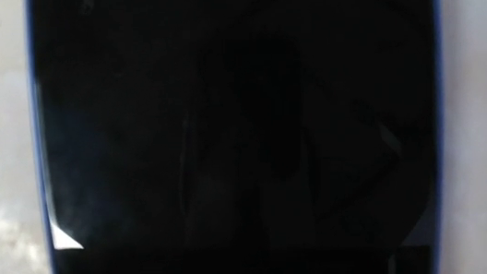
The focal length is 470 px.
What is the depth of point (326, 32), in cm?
7.8
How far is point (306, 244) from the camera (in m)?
0.08
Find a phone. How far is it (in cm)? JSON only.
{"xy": [234, 87], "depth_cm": 7.9}
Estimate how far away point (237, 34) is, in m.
0.08
